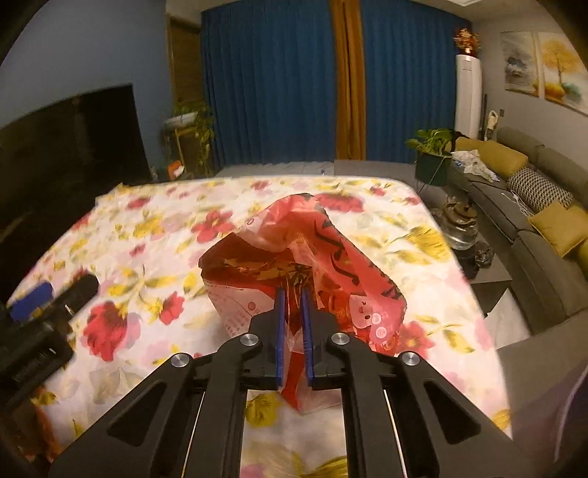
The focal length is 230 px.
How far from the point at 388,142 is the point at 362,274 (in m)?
2.914

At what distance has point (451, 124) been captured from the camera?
7.000 ft

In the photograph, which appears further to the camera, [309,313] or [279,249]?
[279,249]

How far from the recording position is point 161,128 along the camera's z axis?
1644 millimetres

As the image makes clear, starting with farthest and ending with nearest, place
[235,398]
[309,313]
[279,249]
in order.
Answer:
[279,249], [309,313], [235,398]

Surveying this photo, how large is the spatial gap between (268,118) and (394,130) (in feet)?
5.139

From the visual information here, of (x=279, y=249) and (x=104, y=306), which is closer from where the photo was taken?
(x=279, y=249)

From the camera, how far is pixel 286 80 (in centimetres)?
223.1

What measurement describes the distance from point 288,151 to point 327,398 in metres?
2.907

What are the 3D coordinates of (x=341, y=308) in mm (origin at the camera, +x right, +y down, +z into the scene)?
(26, 36, 117)

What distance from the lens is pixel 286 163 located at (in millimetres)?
2834

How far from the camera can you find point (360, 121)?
7.895ft

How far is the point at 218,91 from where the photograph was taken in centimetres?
234.4

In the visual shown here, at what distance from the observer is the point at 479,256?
2.079 feet

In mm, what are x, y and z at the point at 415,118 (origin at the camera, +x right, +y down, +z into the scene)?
(1532, -1530, 2235)

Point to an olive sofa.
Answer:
(539, 270)

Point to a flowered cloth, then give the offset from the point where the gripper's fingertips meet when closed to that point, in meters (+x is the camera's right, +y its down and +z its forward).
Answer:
(147, 228), offset (-0.240, -0.057, 0.192)

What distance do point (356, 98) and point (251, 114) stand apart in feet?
4.287

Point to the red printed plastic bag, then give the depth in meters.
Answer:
(331,257), 0.125 meters

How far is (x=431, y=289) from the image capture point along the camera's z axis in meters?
0.186
